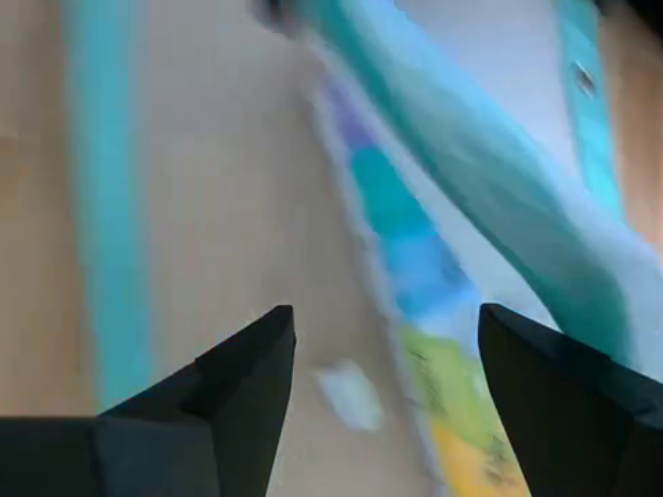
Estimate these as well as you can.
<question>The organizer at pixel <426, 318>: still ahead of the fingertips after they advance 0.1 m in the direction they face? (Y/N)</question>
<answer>N</answer>
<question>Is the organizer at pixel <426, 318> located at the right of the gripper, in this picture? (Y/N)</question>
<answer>Y</answer>
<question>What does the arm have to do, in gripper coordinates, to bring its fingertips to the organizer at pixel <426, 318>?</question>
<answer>0.019 m right; 0.031 m down; 0.059 m forward</answer>
